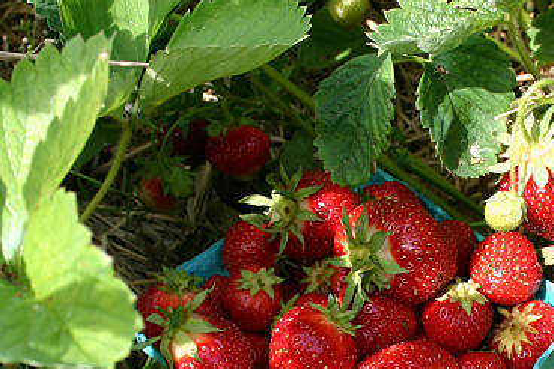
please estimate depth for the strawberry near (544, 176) 49.9 cm.
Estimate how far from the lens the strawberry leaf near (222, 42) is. 47.3 cm.
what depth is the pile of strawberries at 49.3 cm.
